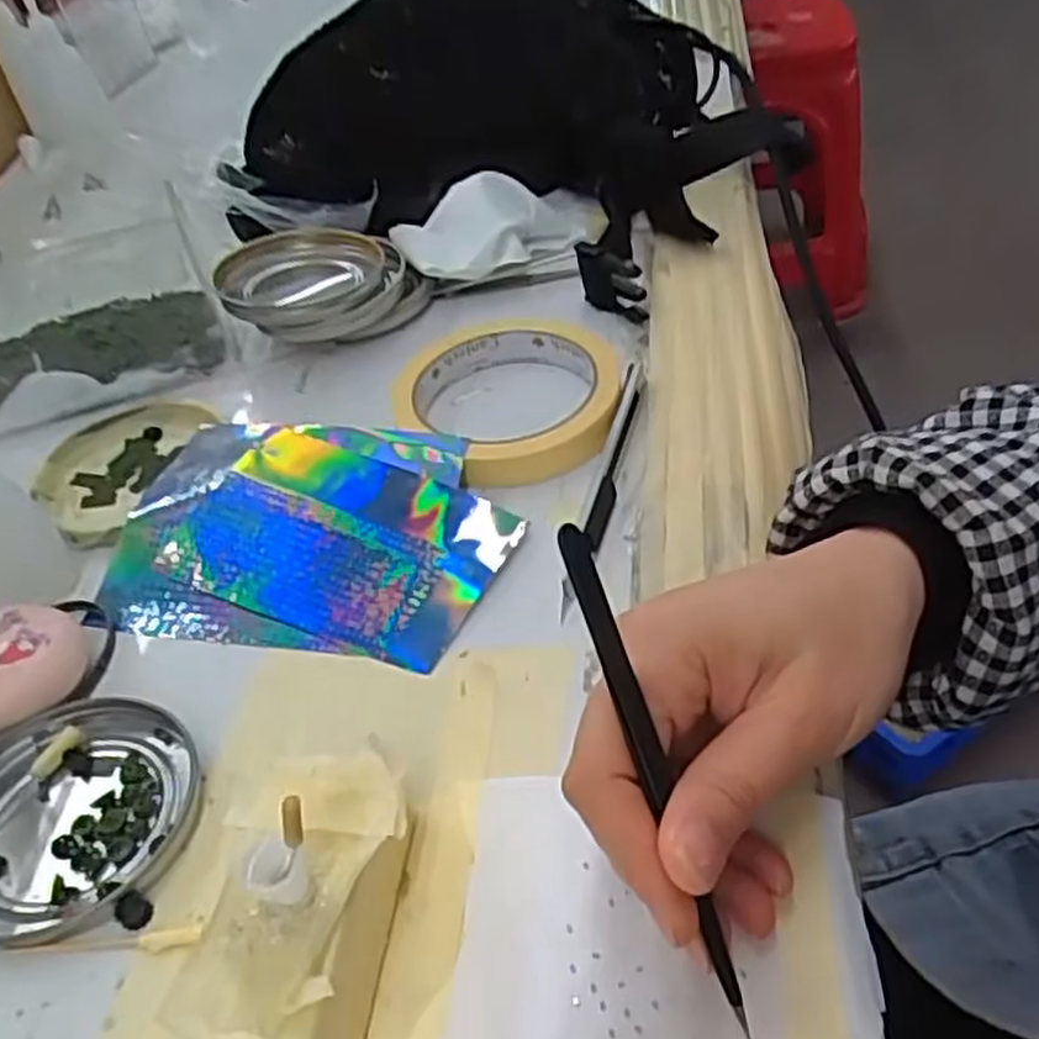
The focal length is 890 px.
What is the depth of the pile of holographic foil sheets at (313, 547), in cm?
34.2
